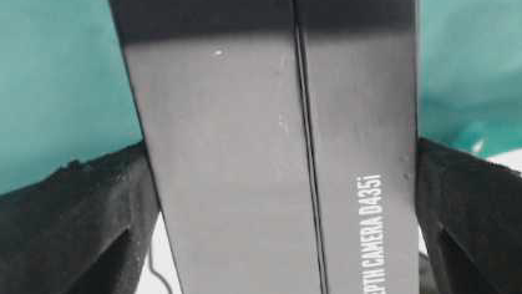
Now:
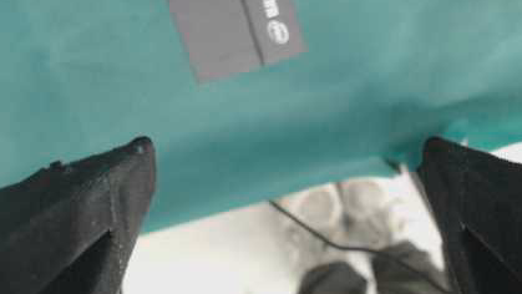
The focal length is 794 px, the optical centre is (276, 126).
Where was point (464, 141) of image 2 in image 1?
[478, 142]
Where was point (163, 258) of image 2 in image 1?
hidden
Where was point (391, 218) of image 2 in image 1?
hidden
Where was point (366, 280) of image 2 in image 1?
hidden
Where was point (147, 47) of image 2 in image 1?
hidden
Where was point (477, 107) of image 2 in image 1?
[496, 112]
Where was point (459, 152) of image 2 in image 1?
on the gripper
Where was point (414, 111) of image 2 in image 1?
[436, 111]
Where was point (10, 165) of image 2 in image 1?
[58, 133]
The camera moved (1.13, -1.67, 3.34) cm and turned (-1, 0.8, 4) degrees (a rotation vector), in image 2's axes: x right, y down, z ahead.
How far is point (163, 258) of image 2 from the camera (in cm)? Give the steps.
Same point in image 1: hidden, so can't triangulate
Estimated depth ≈ 147.8 cm
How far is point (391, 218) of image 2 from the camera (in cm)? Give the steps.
Same point in image 1: hidden, so can't triangulate
Estimated depth ≈ 146.0 cm
